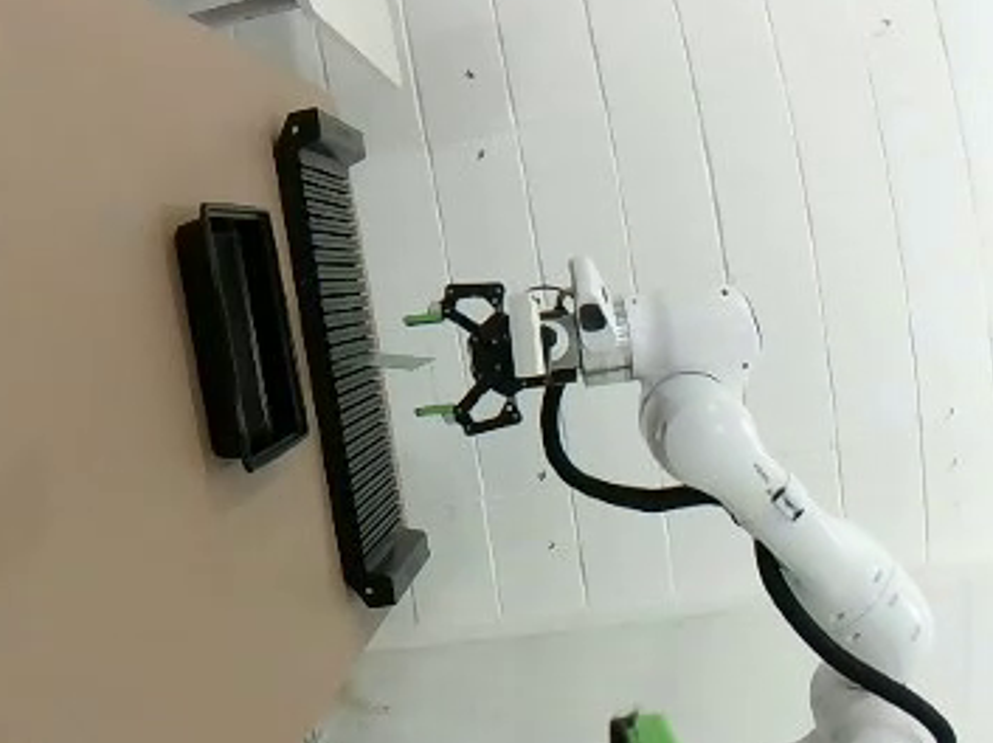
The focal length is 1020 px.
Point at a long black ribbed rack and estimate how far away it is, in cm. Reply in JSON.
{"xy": [383, 553], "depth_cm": 102.3}
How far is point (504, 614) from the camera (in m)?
2.198
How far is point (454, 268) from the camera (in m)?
2.104
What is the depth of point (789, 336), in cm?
194.1
